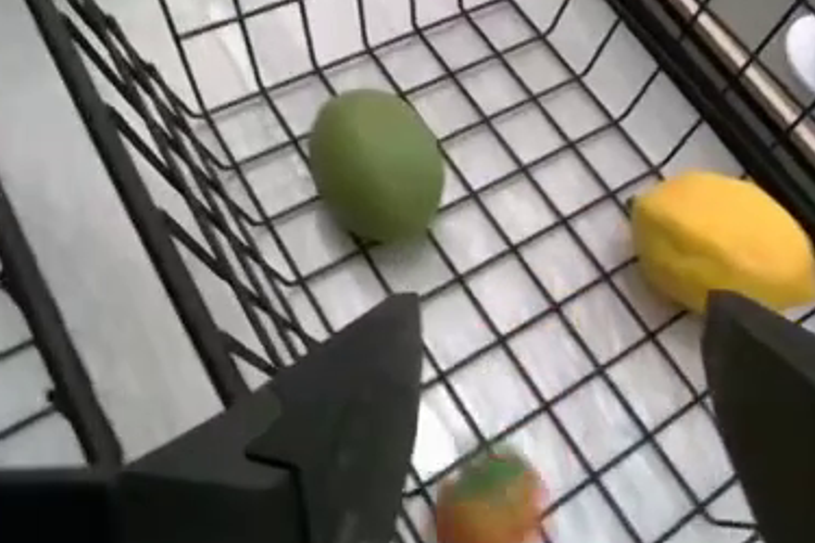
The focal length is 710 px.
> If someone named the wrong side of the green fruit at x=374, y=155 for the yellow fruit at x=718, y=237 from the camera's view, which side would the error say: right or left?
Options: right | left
left
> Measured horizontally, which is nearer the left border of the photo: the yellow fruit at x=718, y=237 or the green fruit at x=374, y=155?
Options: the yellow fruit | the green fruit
the green fruit
